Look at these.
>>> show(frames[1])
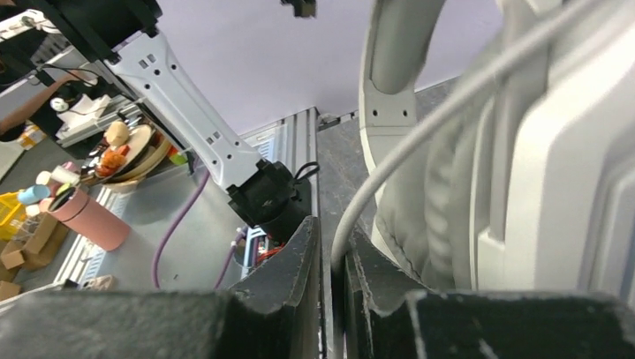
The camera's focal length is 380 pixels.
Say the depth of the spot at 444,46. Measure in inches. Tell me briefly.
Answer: Depth: 28.2 inches.
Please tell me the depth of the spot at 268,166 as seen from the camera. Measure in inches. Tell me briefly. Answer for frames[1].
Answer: Approximately 19.5 inches.
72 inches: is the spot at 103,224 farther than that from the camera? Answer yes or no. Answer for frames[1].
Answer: no
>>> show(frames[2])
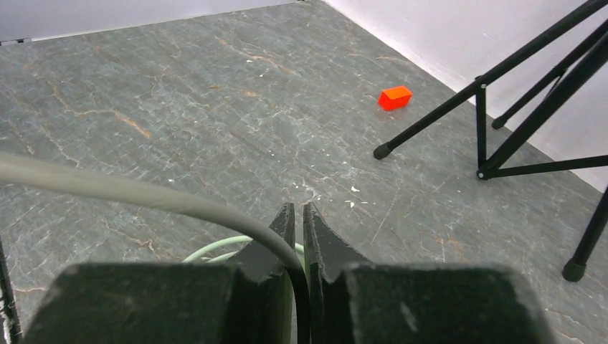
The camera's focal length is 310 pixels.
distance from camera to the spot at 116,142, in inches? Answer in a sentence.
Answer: It's roughly 15.4 inches from the lens.
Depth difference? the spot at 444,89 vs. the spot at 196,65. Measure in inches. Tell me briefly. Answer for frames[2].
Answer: by 3.2 inches
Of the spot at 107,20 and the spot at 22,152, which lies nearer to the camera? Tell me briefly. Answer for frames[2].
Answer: the spot at 22,152
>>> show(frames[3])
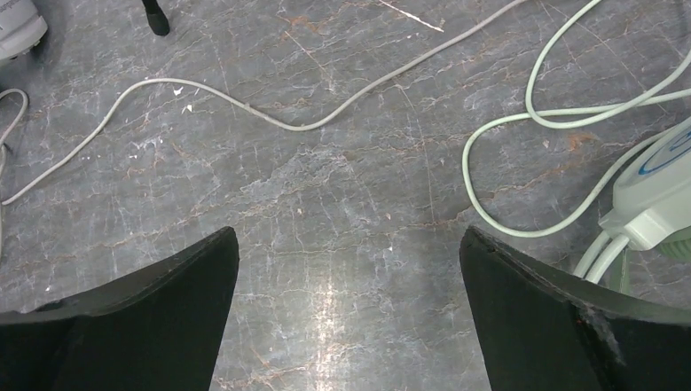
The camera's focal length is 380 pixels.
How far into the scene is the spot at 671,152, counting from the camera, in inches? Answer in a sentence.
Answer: The camera is 7.4 inches from the spot at 671,152.
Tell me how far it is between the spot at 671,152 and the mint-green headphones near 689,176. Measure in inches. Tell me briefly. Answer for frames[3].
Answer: About 1.1 inches, straight-line.
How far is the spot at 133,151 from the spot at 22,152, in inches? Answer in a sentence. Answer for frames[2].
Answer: That's roughly 4.7 inches.
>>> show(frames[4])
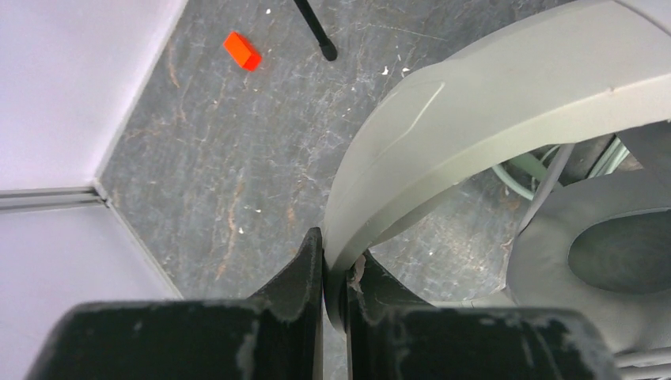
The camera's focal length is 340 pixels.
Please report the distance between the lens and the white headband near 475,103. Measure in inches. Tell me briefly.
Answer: Estimated at 3.0 inches.
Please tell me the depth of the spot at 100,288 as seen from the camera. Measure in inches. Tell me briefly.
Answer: Somewhere near 23.5 inches.
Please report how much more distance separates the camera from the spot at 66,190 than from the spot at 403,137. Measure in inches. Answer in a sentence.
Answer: It's 23.1 inches deeper.
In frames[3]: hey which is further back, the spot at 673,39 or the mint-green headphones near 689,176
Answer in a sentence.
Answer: It would be the spot at 673,39.
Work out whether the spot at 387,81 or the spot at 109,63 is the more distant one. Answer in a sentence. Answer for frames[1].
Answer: The spot at 109,63 is the more distant one.
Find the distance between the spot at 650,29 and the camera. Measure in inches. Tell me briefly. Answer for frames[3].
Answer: Approximately 10.3 inches.
